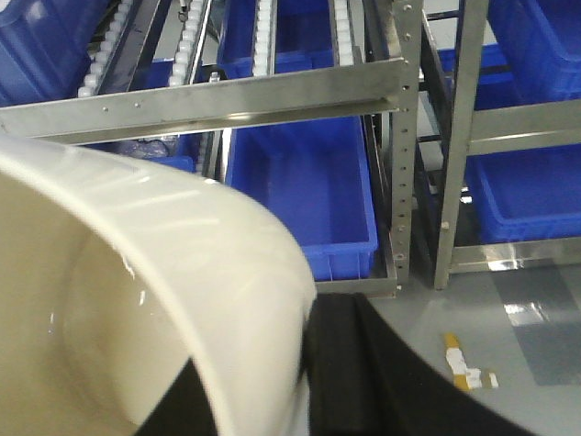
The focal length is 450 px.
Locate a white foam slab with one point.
white foam slab not visible

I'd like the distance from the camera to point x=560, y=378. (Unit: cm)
105.8

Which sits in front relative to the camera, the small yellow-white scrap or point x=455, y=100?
point x=455, y=100

